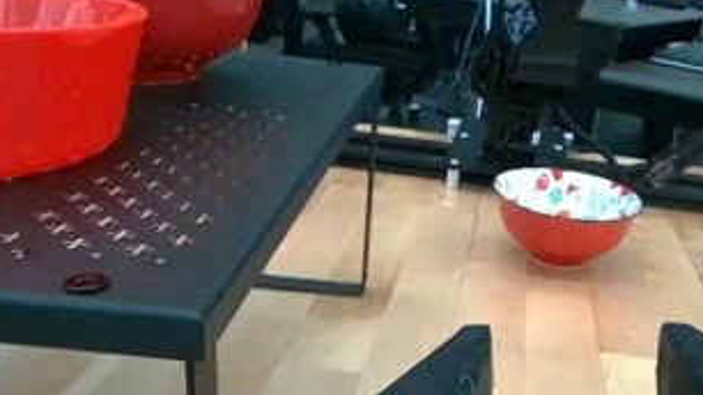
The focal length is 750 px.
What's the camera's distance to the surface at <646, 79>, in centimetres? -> Around 101.1 centimetres
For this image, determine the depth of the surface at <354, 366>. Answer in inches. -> Around 17.0 inches
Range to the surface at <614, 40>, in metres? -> Around 0.994 metres
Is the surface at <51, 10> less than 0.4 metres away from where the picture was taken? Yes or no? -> Yes
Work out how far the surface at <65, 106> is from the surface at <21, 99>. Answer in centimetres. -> Around 1.5 centimetres
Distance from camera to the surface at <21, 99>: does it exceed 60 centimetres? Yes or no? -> No
